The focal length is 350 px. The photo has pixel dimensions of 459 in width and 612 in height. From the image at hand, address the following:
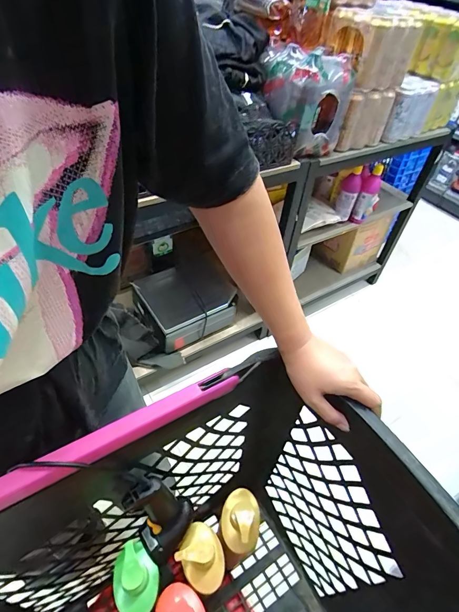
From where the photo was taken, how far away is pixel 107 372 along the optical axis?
535mm

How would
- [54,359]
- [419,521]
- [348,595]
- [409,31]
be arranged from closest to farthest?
[54,359] < [419,521] < [348,595] < [409,31]

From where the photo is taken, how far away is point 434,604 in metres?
0.387

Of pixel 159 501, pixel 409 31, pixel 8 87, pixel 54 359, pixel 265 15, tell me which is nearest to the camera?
pixel 8 87

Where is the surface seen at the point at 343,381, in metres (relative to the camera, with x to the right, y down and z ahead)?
(0.140, 0.091, 0.423)

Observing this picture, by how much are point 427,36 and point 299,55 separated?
555 mm

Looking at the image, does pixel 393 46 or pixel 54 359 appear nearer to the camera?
pixel 54 359

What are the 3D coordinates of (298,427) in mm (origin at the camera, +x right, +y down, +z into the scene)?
(108, 189, 539)

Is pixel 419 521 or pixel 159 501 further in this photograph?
pixel 159 501

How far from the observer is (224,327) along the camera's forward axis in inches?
57.01

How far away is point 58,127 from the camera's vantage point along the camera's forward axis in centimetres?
23.8

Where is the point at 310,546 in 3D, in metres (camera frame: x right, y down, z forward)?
(0.146, 0.432, 0.623)

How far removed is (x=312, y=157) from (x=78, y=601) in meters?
1.168

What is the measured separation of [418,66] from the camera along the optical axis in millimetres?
1123

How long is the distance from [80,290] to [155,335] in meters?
1.057

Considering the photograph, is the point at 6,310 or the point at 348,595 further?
the point at 348,595

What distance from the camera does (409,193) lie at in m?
1.651

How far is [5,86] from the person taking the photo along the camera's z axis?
193mm

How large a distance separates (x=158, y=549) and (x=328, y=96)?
107.3 cm

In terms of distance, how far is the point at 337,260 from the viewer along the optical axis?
5.600 feet

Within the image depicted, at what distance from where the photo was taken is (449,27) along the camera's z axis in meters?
1.062

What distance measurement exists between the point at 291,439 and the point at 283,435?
0.61 inches

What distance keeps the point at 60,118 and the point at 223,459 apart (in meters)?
0.532
